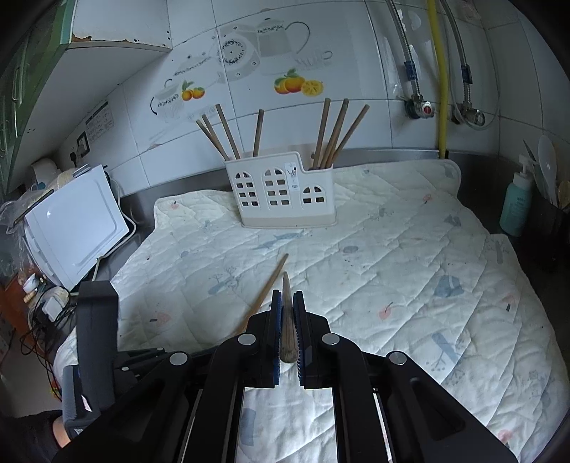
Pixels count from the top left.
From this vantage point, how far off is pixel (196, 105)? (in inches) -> Approximately 16.3 in.
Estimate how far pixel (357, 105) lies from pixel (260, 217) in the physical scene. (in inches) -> I'd say 12.1 in.
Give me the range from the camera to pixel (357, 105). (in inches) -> Close to 14.4 in.
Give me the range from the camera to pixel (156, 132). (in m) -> The depth is 0.459 m.
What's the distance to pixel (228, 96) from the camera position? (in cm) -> Depth: 39.6 cm.
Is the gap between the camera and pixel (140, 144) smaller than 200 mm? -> no
